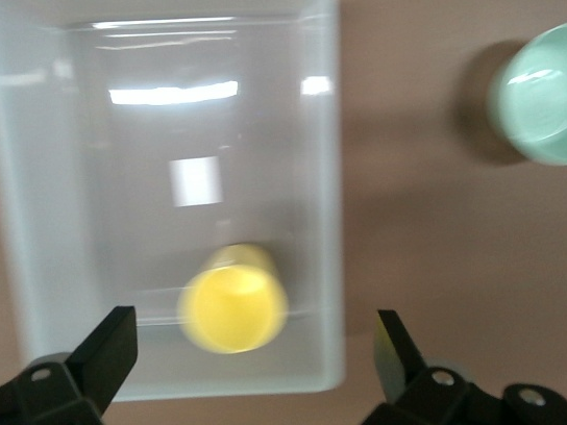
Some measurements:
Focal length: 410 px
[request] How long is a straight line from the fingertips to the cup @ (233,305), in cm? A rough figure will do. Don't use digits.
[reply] twenty centimetres
